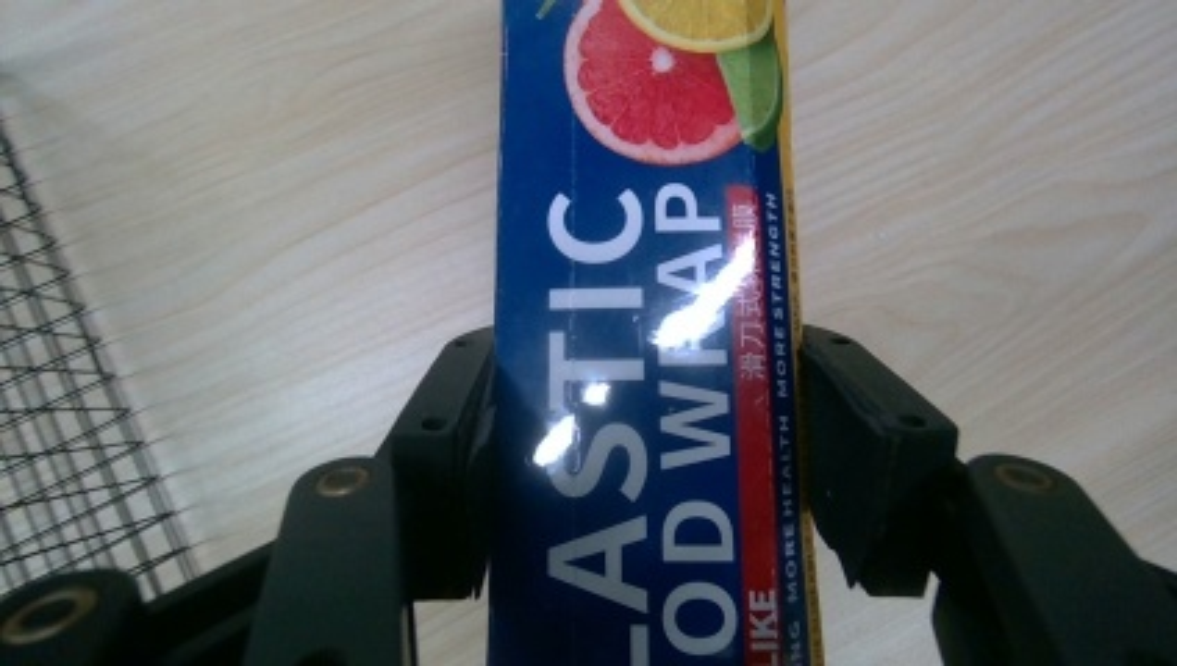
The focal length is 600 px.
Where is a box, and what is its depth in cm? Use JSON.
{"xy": [650, 561], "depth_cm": 8.3}
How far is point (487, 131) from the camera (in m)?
0.227
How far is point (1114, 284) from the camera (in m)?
0.239
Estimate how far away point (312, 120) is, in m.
0.222
